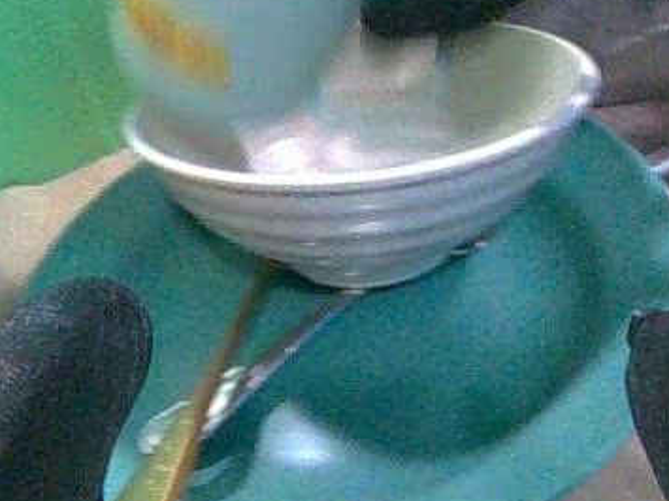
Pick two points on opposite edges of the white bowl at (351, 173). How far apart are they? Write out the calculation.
True size ≈ 11.2 cm
Edge pixels: (191, 212), (576, 120)
Size in pixels = sqrt((576 - 191)^2 + (212 - 120)^2) = 396 px
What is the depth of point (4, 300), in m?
0.330
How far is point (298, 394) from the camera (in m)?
0.250
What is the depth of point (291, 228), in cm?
20.9
